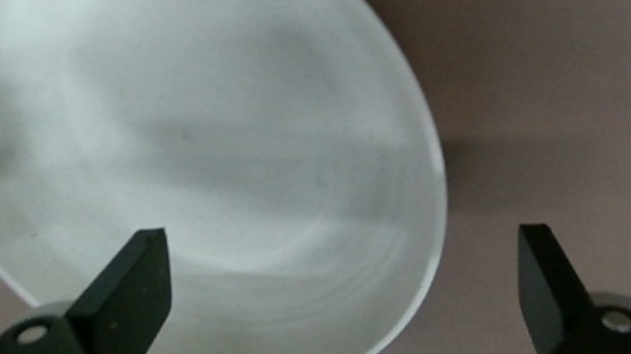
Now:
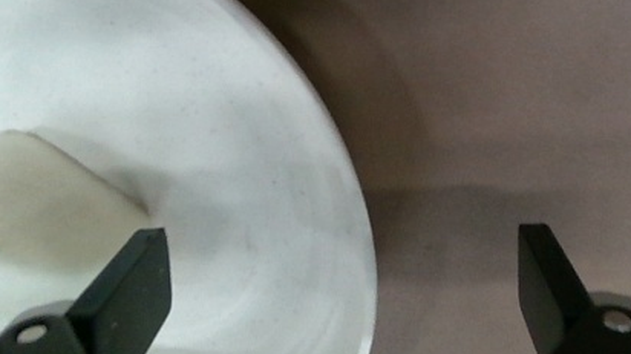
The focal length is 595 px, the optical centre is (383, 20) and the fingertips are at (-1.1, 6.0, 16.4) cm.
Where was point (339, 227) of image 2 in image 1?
[407, 167]
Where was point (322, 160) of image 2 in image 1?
[395, 107]
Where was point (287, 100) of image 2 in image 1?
[365, 54]
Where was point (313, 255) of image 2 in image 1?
[380, 191]
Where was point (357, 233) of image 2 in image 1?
[425, 172]
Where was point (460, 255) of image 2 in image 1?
[508, 194]
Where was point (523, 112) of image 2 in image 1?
[575, 67]
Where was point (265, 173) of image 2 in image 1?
[338, 119]
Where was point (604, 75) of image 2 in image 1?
out of view
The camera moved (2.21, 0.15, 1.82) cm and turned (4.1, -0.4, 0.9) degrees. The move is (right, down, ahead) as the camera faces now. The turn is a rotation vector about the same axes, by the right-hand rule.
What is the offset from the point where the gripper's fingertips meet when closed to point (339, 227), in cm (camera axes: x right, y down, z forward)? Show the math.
Match in image 1: (407, 167)
Lens distortion: small
With the camera's turn undone = (407, 167) rotated by (-4.1, 0.4, -0.9) degrees = (414, 213)
Shift in x = 414 - 339 = 75 px
Pixels from centre = 414 - 383 = 31 px
Depth = (focal length × move right - pixels from centre × move ahead) / shift = (595 × 2.21 - 31 × 1.82) / 75 = (1314.95 - 56.42) / 75 = 1258.53 / 75 = 16.8 cm
Right of the camera = (x - centre x) × depth / focal length = (339 - 383) × 16.8 / 595 = -1.2 cm
Down from the camera = (y - centre y) × depth / focal length = (227 - 20) × 16.8 / 595 = 5.8 cm
Offset = (right, down, depth) - fingertips = (-1.2, 5.8, 16.8) - (-1.1, 6.0, 16.4) = (-0.1, -0.2, 0.4) cm
If I closed now, would that point be between the fingertips? yes
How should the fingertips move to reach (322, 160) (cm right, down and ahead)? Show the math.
Match in image 1: (395, 107)
Lens distortion: small
With the camera's turn undone = (395, 107) rotated by (-4.1, 0.4, -0.9) degrees = (401, 151)
Shift in x = 401 - 322 = 79 px
Pixels from centre = 401 - 383 = 18 px
Depth = (focal length × move right - pixels from centre × move ahead) / shift = (595 × 2.21 - 18 × 1.82) / 79 = (1314.95 - 32.76) / 79 = 1282.19 / 79 = 16.2 cm
Right of the camera = (x - centre x) × depth / focal length = (322 - 383) × 16.2 / 595 = -1.7 cm
Down from the camera = (y - centre y) × depth / focal length = (160 - 20) × 16.2 / 595 = 3.8 cm
Offset = (right, down, depth) - fingertips = (-1.7, 3.8, 16.2) - (-1.1, 6.0, 16.4) = (-0.6, -2.2, -0.2) cm
If I closed now, would that point be between the fingertips? no
